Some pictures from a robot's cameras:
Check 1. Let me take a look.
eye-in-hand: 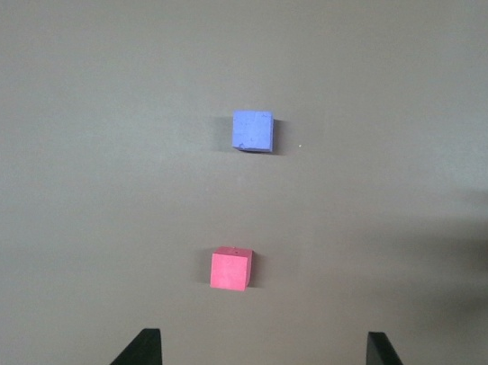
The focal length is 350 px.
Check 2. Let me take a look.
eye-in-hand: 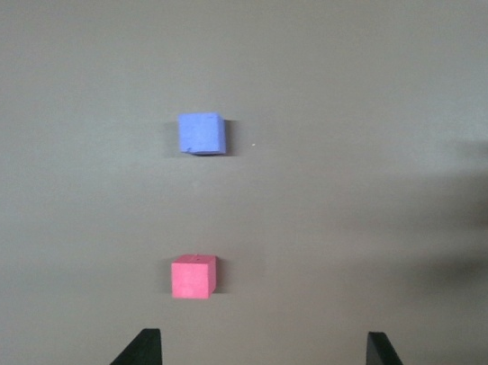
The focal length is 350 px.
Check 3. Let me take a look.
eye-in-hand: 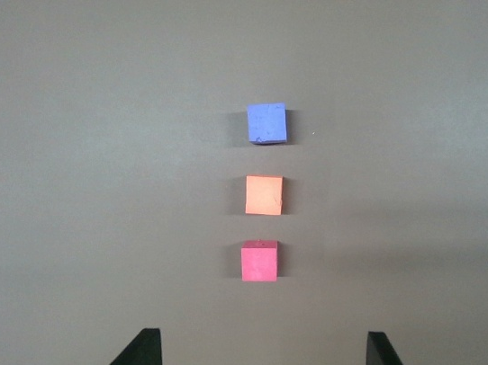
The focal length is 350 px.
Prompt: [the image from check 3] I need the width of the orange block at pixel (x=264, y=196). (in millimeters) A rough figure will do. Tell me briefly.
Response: 60 millimetres or so.

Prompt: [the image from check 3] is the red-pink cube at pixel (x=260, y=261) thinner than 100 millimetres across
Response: Yes

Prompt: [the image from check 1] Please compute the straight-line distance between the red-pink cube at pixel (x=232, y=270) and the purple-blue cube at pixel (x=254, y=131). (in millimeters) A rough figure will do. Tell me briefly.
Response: They're about 231 millimetres apart.

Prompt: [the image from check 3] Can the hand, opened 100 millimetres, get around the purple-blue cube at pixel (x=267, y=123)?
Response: Yes

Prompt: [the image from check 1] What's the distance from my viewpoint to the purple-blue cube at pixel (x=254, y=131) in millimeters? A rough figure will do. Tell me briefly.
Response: It's roughly 561 millimetres from the lens.

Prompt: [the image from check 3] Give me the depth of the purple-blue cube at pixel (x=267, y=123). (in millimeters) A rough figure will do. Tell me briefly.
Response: 567 millimetres from the camera.

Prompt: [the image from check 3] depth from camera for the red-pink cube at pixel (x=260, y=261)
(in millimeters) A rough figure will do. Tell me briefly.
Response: About 601 millimetres from the camera.

